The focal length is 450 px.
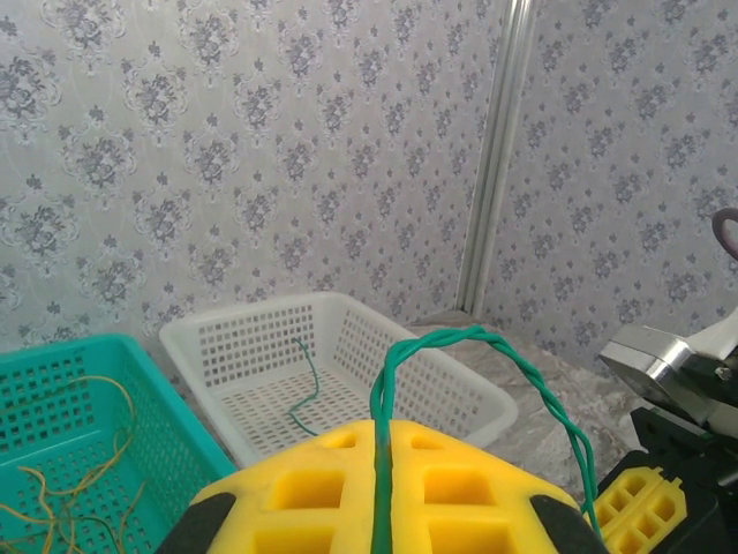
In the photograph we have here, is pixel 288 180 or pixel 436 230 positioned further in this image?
pixel 436 230

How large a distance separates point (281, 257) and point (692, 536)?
535 millimetres

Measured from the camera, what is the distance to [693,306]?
68.3 centimetres

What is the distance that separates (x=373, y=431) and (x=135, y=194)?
1.599 feet

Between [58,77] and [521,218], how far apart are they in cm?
73.2

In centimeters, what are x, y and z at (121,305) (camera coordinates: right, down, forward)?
(-28.6, 3.1, 50.9)

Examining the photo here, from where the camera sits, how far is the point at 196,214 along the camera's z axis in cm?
53.3

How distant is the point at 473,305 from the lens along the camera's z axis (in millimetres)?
963

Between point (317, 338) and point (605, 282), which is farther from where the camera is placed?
point (605, 282)

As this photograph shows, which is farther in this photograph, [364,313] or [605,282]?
[605,282]

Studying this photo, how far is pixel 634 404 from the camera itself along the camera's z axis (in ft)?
2.157

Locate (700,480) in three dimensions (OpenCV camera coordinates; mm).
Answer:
(149, 93, 204)

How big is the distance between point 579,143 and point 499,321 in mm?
374

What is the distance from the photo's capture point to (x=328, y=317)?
66.7 cm

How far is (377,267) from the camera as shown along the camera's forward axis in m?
0.772

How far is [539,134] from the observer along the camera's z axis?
807mm

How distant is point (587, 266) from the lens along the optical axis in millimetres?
783
